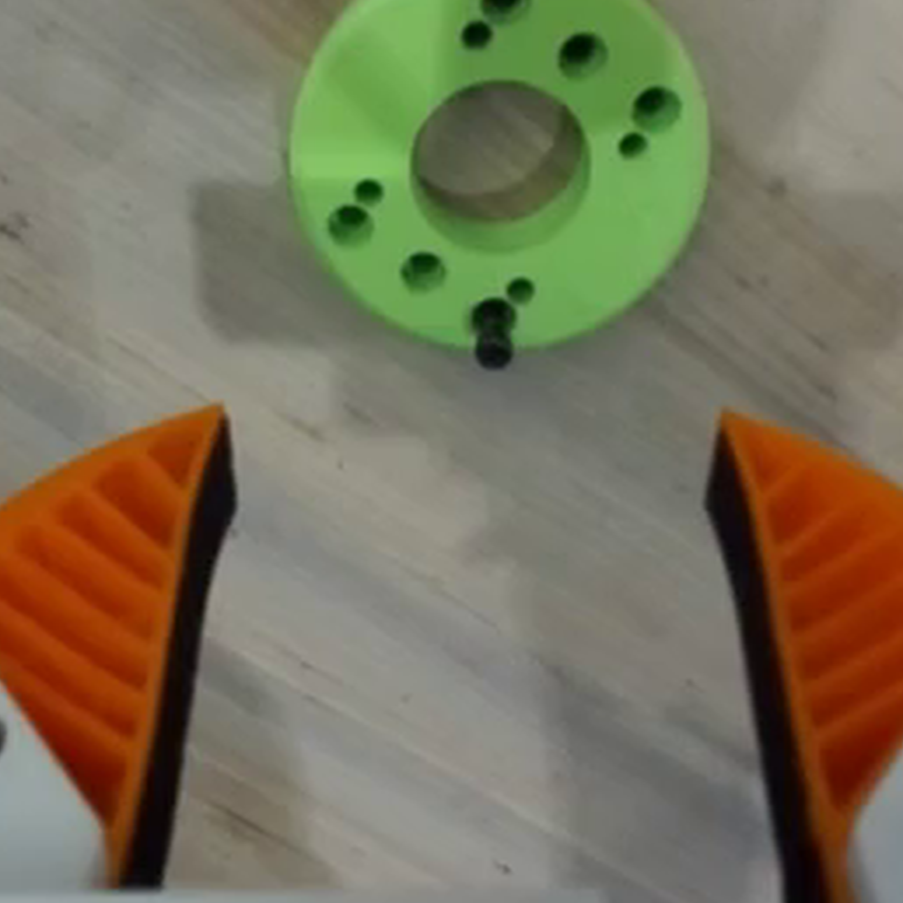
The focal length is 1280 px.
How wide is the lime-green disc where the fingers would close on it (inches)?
3.4 in

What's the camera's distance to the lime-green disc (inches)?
10.1 in

